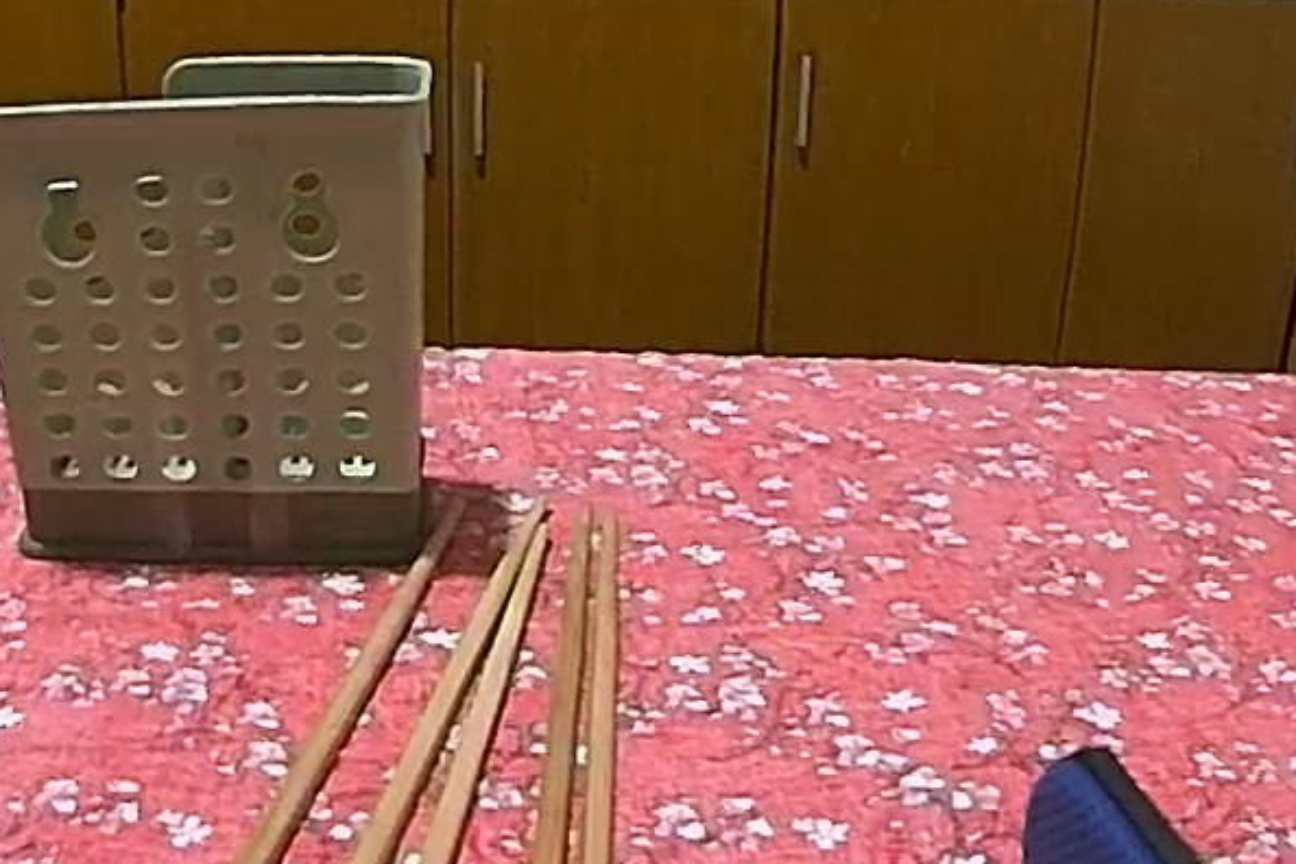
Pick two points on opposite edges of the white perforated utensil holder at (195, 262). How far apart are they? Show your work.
Real span ~ 15.5 cm
Edges: (194, 62), (194, 557)
Span in pixels = 557 - 62 = 495 px
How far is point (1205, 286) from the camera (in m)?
1.631
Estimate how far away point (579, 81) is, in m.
1.511
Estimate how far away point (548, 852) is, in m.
0.283
